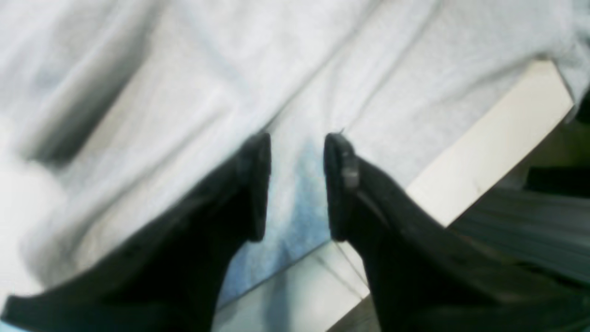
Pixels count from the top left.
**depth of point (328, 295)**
193 millimeters

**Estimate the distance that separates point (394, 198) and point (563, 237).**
299 millimeters

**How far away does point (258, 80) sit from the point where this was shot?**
176 millimeters

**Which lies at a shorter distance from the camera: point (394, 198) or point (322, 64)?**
point (394, 198)

